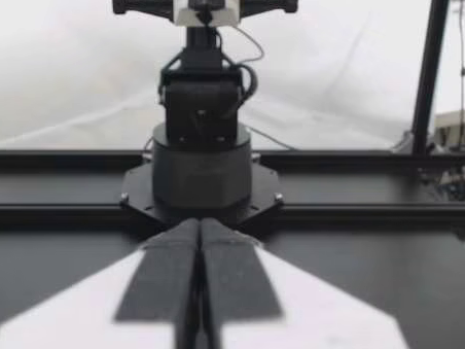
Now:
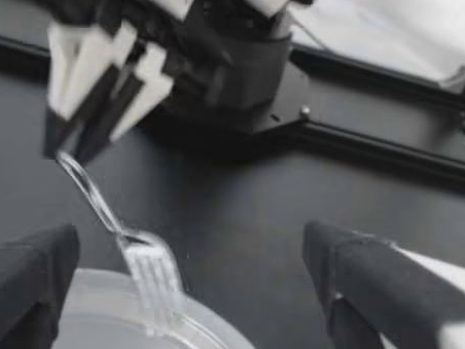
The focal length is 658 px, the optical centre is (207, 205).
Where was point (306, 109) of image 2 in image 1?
[279, 195]
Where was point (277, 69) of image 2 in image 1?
[246, 170]
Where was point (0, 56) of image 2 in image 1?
[24, 218]
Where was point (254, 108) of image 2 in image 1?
[237, 204]
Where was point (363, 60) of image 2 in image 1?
[323, 149]
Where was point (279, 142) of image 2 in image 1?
[265, 227]
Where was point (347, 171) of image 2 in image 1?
[327, 235]
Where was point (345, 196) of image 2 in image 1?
[329, 254]
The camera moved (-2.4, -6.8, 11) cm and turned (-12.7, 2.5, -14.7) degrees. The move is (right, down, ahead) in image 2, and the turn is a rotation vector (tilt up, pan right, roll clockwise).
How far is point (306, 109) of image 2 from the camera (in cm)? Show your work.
Same point in image 1: (279, 195)
Lens distortion: small
With the camera's turn undone = (279, 195) rotated by (12.7, -2.5, 14.7) degrees = (271, 64)
Shift in y = 64 - 109 = -45 px
Pixels from centre = 64 - 205 = -141 px
Depth = (focal length * move down - pixels from centre * move ahead) / shift = (658 * (-6.8) - (-141) * 11) / (-45) = (-4474.4 - (-1551)) / (-45) = -2923.4 / (-45) = 65.0 cm
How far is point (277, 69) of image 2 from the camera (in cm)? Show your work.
Same point in image 1: (246, 170)
Lens distortion: small
With the camera's turn undone = (246, 170) rotated by (12.7, -2.5, 14.7) degrees = (245, 29)
Shift in y = 29 - 69 = -40 px
Pixels from centre = 29 - 205 = -176 px
Depth = (focal length * move down - pixels from centre * move ahead) / shift = (658 * (-6.8) - (-176) * 11) / (-40) = (-4474.4 - (-1936)) / (-40) = -2538.4 / (-40) = 63.5 cm
